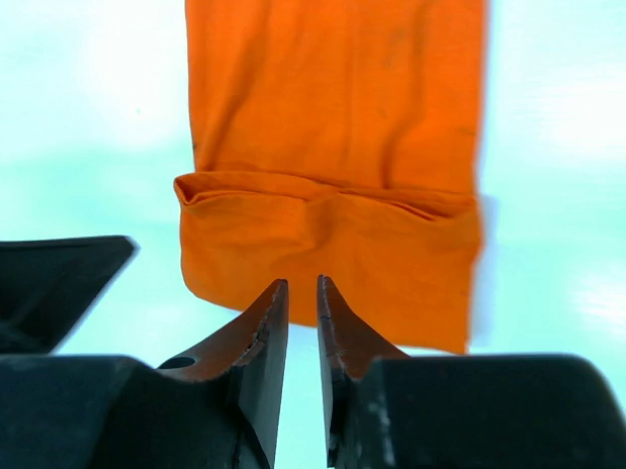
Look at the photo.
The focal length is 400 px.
Q1. does the camera sit more than 40 centimetres from the t-shirt located at (329, 111)
Format: JSON
A1. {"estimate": false}

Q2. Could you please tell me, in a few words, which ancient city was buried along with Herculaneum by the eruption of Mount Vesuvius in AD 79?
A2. Pompeii

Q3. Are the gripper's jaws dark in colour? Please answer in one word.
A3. Yes

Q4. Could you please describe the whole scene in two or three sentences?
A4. A piece of orange fabric with a folded-over section lies on a pale, slightly shiny surface. Two dark gripper jaws reach in from the bottom of the view, and another dark, pointed shape juts in from the left edge.

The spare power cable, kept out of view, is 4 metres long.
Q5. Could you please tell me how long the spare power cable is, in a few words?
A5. 4 metres

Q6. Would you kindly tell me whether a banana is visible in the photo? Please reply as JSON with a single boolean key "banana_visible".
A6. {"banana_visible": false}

